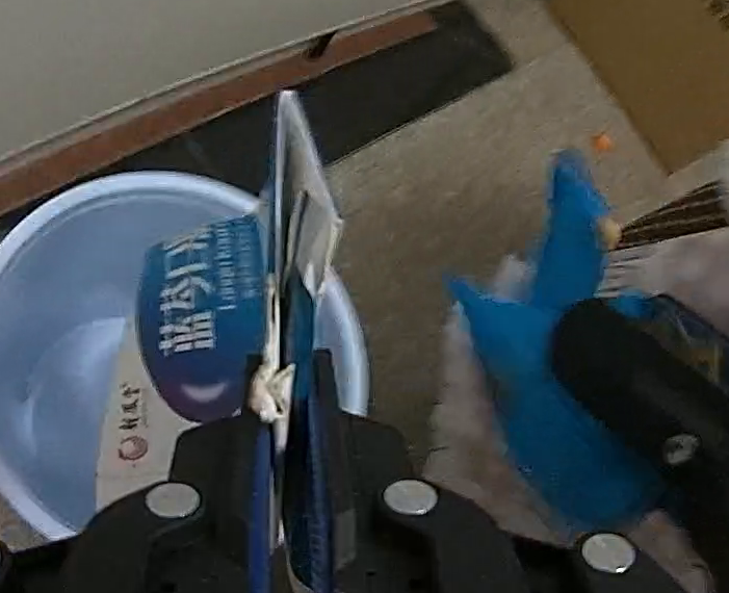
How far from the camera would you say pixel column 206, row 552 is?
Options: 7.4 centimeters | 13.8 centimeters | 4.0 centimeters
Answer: 7.4 centimeters
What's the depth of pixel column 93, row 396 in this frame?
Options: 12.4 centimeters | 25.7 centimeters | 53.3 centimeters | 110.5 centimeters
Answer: 53.3 centimeters
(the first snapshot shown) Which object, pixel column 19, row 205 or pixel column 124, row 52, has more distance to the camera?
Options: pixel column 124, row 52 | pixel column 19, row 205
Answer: pixel column 19, row 205
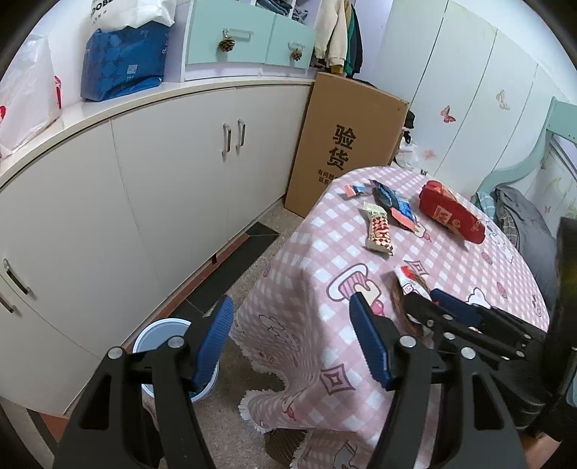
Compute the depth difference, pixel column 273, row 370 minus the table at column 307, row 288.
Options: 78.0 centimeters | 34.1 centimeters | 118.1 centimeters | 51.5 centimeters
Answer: 34.1 centimeters
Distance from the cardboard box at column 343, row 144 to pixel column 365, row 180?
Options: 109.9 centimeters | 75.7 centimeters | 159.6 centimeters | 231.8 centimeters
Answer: 75.7 centimeters
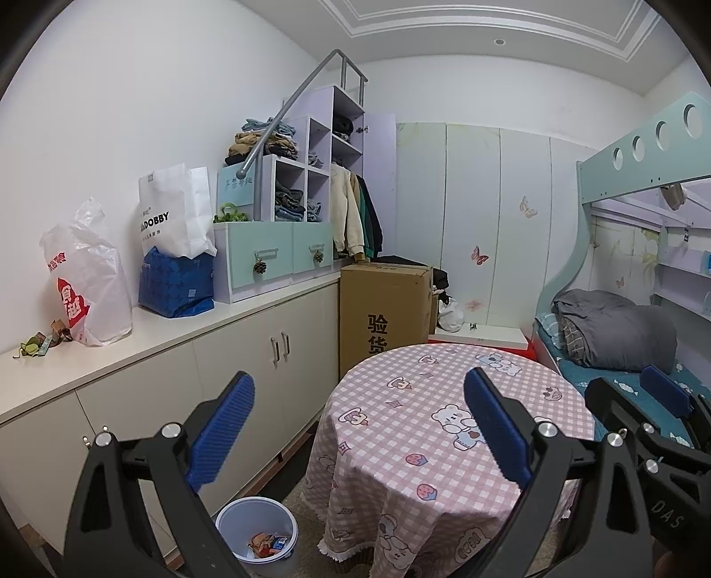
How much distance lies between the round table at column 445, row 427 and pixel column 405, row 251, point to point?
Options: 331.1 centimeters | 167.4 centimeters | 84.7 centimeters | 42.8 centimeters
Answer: 167.4 centimeters
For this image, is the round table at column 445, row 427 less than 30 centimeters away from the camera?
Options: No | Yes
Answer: No
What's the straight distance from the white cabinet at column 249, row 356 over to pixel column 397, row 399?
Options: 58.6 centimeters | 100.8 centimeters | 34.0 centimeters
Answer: 58.6 centimeters
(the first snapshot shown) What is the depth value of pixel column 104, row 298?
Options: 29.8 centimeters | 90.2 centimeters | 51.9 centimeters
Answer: 51.9 centimeters
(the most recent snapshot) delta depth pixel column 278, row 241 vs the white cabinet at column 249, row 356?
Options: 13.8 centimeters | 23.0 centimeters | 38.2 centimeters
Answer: 23.0 centimeters
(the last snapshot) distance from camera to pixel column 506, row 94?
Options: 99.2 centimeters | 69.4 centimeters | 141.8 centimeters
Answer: 141.8 centimeters
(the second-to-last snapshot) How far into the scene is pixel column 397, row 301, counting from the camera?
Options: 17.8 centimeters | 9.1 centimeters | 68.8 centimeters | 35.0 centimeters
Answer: 17.8 centimeters
